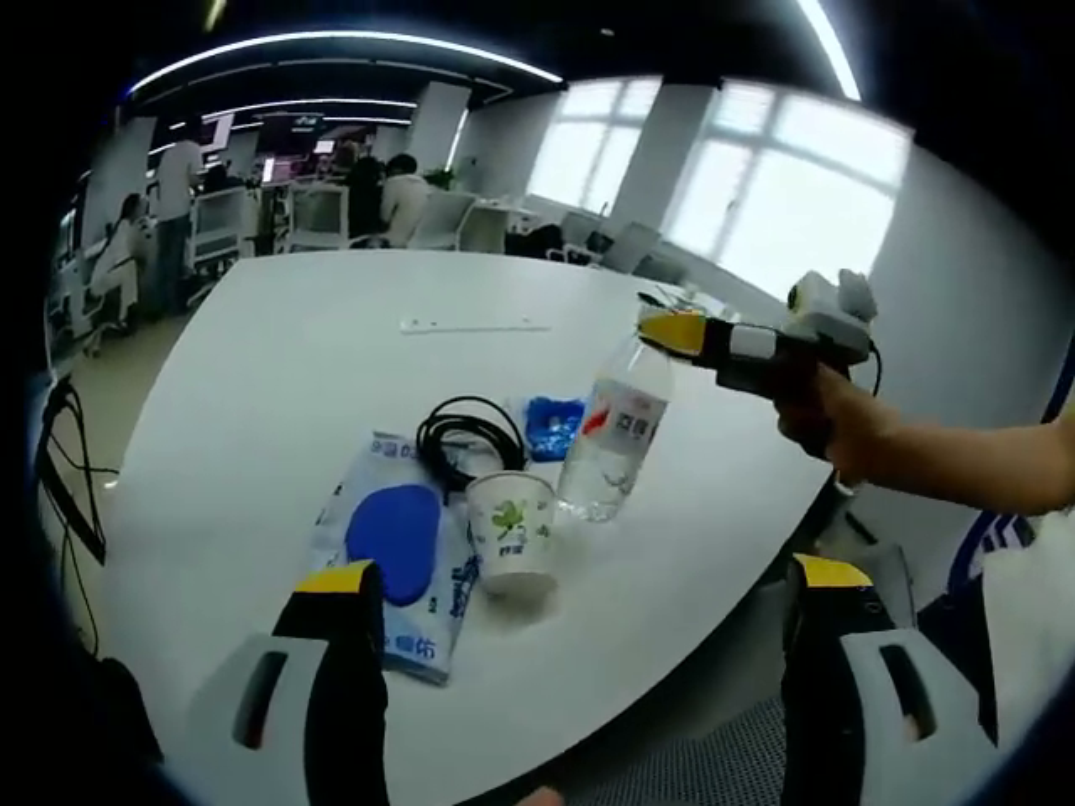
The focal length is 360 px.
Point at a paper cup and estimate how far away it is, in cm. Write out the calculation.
Pixel: (511, 529)
Opposite edges: (472, 535), (550, 535)
Apparent size = 550 − 472 = 78 px
Physical size ≈ 5.6 cm
Depth = focal length × physical size / apparent size = 360 × 5.6 / 78 = 25.8 cm
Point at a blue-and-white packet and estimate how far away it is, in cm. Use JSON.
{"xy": [398, 549], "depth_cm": 23.5}
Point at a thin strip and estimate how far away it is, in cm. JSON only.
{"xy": [474, 324], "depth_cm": 61.7}
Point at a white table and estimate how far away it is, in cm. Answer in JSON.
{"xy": [303, 353], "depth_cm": 39.5}
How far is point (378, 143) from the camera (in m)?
3.81
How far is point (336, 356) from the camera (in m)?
0.42
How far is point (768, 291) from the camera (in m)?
2.20
